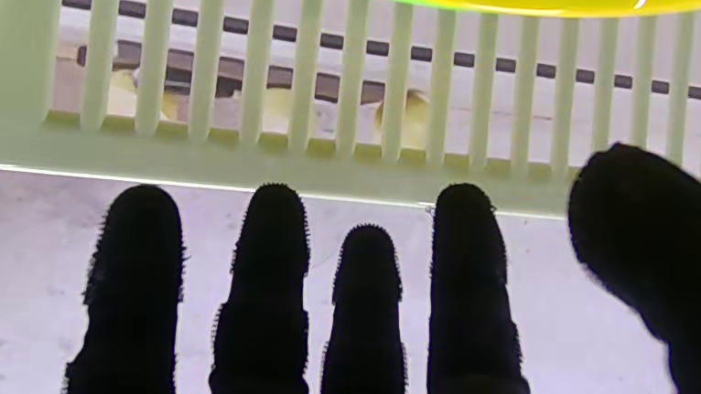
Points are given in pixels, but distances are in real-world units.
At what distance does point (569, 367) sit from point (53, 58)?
33.8 cm

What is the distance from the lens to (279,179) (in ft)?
0.69

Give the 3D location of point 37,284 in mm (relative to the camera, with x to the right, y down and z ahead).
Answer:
(-167, 46, 272)

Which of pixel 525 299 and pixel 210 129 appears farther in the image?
pixel 525 299

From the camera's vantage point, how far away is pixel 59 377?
275 millimetres

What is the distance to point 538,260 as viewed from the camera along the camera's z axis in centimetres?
32.5

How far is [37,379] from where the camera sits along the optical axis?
10.77 inches

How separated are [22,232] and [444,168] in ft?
0.73

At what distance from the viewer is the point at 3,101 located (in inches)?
7.57

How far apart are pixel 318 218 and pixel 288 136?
9.6 centimetres

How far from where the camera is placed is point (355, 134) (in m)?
0.22

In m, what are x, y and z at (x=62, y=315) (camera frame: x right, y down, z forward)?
(-0.154, 0.064, 0.275)

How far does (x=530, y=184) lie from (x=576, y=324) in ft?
0.51

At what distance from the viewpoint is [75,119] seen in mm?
197

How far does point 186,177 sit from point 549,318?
0.25 metres

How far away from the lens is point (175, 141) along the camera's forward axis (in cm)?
20.4

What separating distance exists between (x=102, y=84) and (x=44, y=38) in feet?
0.09

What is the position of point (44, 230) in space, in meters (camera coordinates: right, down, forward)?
(-0.164, 0.018, 0.272)

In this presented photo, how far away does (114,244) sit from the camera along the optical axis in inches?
3.65
